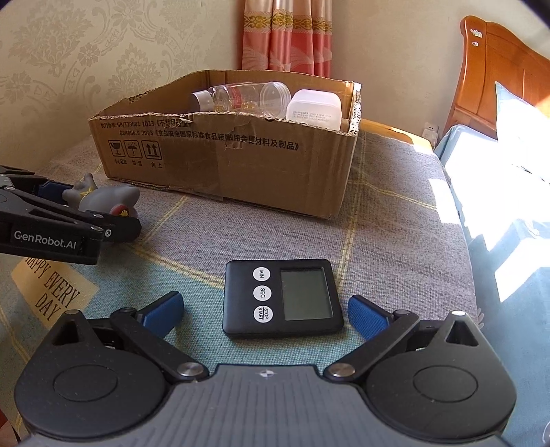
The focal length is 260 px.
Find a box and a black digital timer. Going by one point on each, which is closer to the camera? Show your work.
Box: pixel (260, 160), depth ≈ 18.0 cm
Black digital timer: pixel (291, 297), depth ≈ 14.9 cm
Comparison: 14.9 < 18.0
Answer: black digital timer
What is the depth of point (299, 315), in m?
0.141
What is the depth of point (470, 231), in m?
0.623
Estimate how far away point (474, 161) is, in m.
0.678
